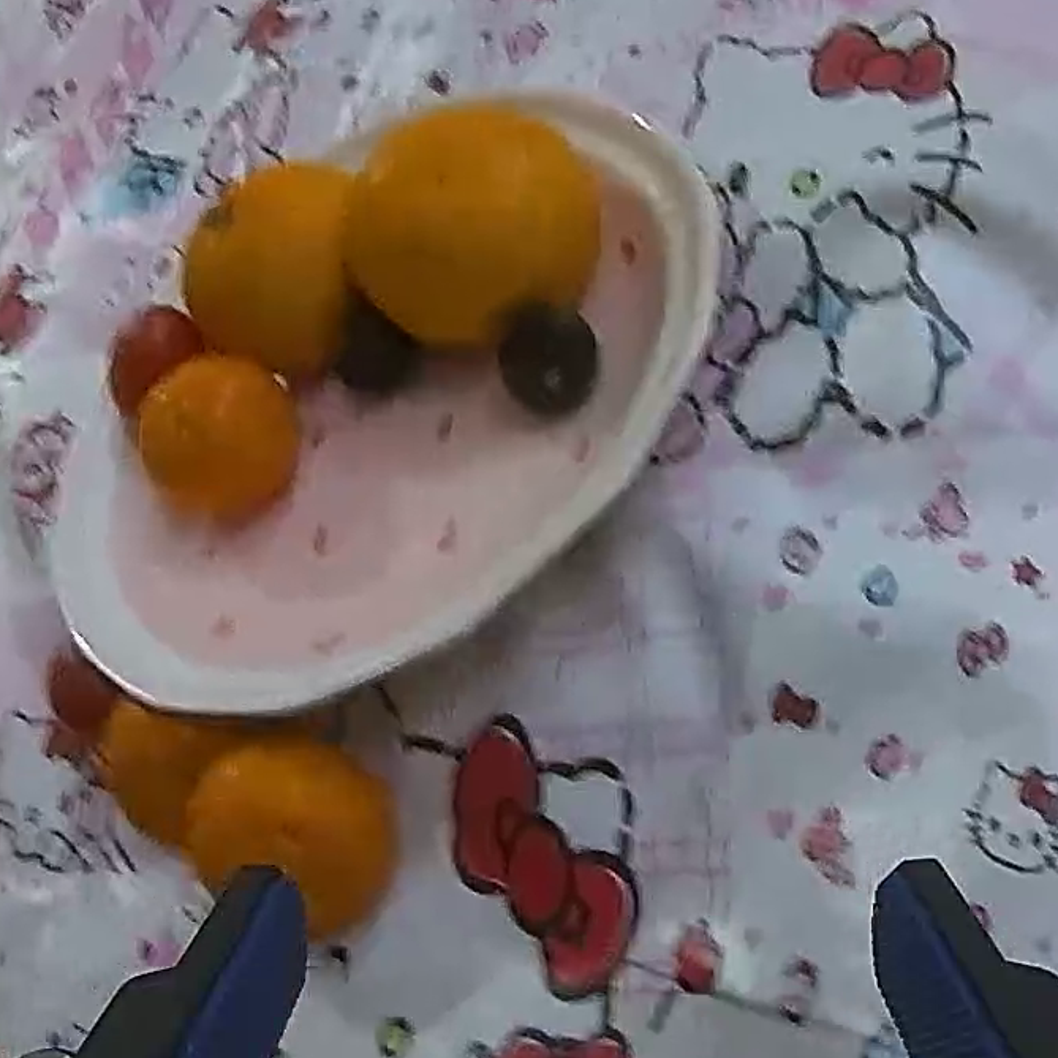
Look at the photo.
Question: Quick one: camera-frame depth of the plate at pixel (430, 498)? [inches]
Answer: 9.3 in

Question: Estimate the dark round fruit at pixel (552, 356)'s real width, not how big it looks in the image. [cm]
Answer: 2.3 cm

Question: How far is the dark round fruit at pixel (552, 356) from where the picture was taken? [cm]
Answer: 21.5 cm

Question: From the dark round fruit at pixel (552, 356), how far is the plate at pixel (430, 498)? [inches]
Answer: 1.9 in

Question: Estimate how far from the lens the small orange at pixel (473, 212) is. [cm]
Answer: 20.6 cm

